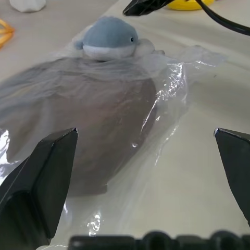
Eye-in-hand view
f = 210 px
The small grey-blue plush toy at 108,37 appears at a camera distance of 29.2 cm.
The spot at 169,203 appears at a camera distance of 18.9 cm.
The spot at 37,232 appears at a camera distance of 6.5 cm.
The spot at 46,238 appears at a camera distance of 7.1 cm.
